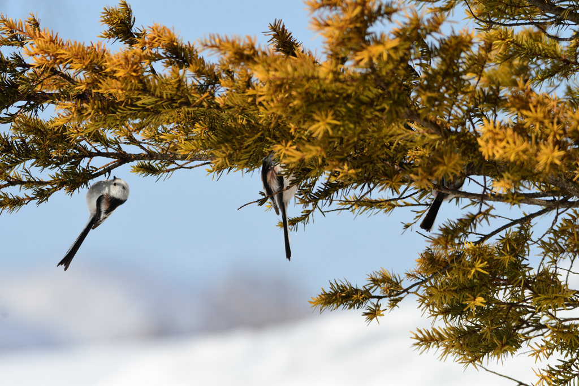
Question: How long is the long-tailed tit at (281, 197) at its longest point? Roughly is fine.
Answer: 13 cm.

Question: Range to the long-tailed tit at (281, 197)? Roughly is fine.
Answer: 70 cm.

